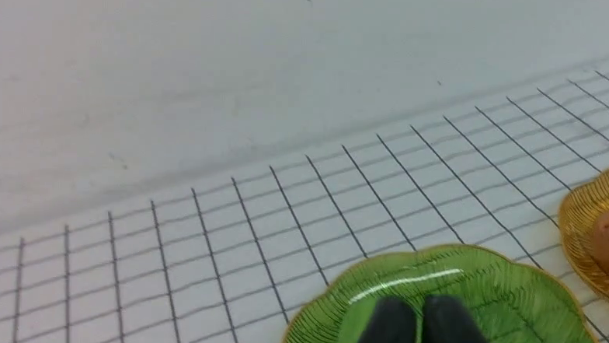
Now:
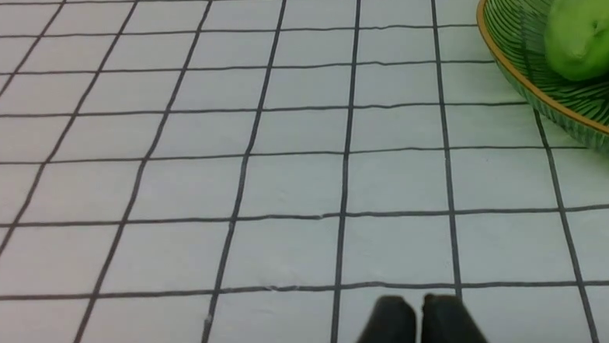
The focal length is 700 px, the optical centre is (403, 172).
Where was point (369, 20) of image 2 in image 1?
out of view
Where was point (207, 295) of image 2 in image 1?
out of view
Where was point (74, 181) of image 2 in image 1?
out of view
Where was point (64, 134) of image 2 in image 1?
out of view
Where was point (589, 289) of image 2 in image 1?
out of view
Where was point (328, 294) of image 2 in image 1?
out of view
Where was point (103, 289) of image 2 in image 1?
out of view
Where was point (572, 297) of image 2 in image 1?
out of view
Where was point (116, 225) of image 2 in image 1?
out of view
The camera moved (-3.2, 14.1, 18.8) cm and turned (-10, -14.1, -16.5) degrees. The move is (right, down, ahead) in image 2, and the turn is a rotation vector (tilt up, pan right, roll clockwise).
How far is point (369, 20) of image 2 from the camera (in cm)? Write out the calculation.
In image 1: out of view, so can't triangulate
Estimated depth ≈ 43.1 cm
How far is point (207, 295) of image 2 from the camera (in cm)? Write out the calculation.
In image 1: out of view, so can't triangulate
Estimated depth ≈ 27.6 cm
